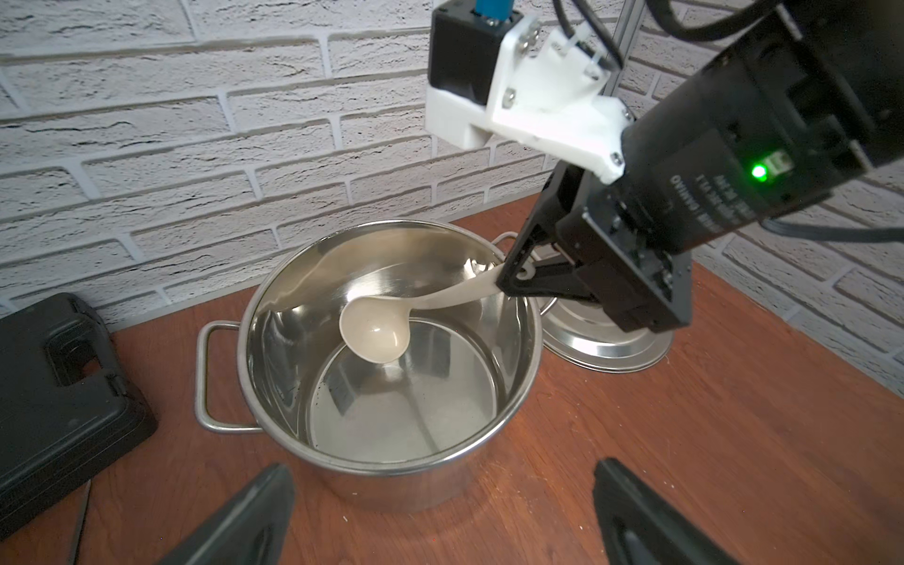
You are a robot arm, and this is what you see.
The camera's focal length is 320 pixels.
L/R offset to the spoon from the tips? 0.077 metres left
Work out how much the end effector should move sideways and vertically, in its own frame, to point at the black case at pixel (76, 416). 0.368 metres left, 0.159 metres down
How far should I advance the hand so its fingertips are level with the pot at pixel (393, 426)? 0.205 metres
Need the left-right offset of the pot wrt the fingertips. 0.061 metres left
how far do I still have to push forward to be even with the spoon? 0.229 metres
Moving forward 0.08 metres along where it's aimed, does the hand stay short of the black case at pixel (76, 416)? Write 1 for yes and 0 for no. 1
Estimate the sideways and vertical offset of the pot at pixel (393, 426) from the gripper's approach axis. 0.061 metres left, 0.216 metres down
